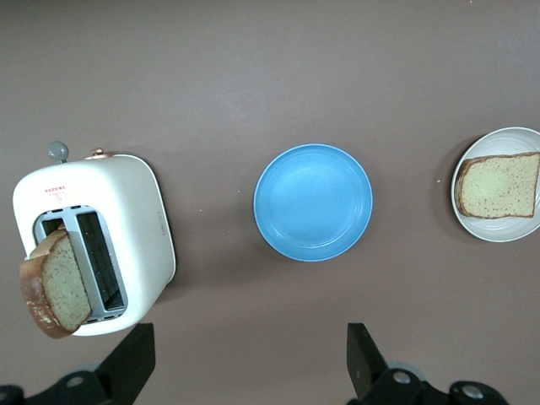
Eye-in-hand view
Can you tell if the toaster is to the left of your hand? yes
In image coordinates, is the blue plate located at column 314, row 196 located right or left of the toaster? right
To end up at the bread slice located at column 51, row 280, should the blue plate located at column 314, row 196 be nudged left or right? left
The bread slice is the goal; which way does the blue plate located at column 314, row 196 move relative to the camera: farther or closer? closer
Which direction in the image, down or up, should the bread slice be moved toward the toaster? up
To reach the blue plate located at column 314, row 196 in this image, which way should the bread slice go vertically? up
